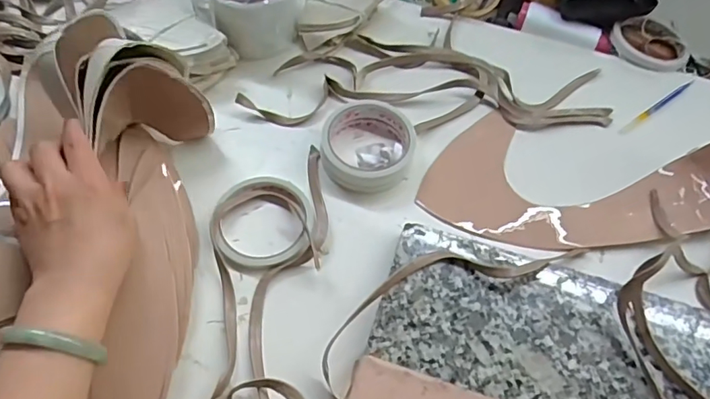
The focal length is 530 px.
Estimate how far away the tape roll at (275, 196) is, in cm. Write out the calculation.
Endpoints: (211, 223), (313, 223)
Actual size ≈ 9.4 cm
Size in the image = 313 - 211 = 102 px
Depth = focal length · actual size / size in the image = 530 · 9.4 / 102 = 48.8 cm
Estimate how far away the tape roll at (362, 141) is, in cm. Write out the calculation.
Endpoints: (320, 146), (415, 146)
Actual size ≈ 9.3 cm
Size in the image = 415 - 320 = 95 px
Depth = focal length · actual size / size in the image = 530 · 9.3 / 95 = 51.9 cm
